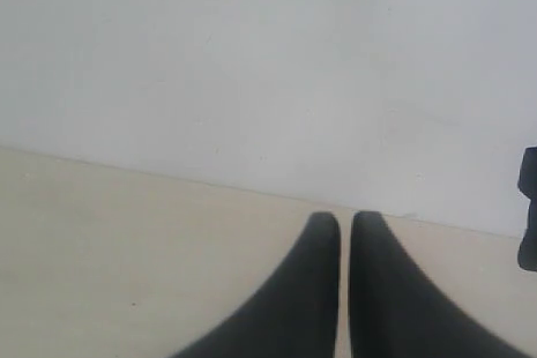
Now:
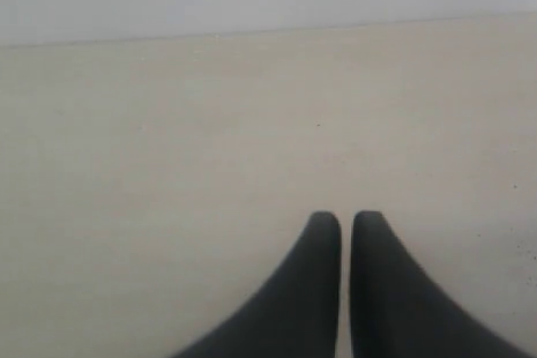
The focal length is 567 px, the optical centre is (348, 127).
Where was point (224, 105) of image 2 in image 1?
[45, 256]
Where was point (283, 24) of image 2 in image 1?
[140, 169]
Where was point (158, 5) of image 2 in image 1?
[10, 118]
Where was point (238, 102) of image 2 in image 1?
[62, 255]
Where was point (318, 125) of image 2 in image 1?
[140, 305]
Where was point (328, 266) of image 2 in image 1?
on the gripper
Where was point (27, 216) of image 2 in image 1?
out of view
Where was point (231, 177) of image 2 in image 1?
[23, 357]
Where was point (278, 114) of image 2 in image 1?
[102, 282]
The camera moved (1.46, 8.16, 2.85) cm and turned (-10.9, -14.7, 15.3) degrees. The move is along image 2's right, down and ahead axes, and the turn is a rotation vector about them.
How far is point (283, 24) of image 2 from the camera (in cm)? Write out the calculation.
Match in image 1: (140, 169)
Lens distortion: small
Corrected for the turn = (140, 169) rotated by (10.9, 14.7, -15.3) degrees = (296, 94)
Parallax in y = 94 − 24 = 70 px
Pixels from centre = 94 − 127 = -33 px
Depth = (focal length × move down − pixels from centre × move ahead) / parallax = (567 × 8.16 − (-33) × 2.85) / 70 = (4626.72 − (-94.05)) / 70 = 4720.77 / 70 = 67.4 cm
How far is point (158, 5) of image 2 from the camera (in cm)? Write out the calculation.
Match in image 1: (10, 118)
Lens distortion: small
Corrected for the turn = (10, 118) rotated by (10.9, 14.7, -15.3) degrees = (176, 79)
Parallax in y = 79 − 5 = 74 px
Pixels from centre = 79 − 127 = -48 px
Depth = (focal length × move down − pixels from centre × move ahead) / parallax = (567 × 8.16 − (-48) × 2.85) / 74 = (4626.72 − (-136.8)) / 74 = 4763.52 / 74 = 64.4 cm
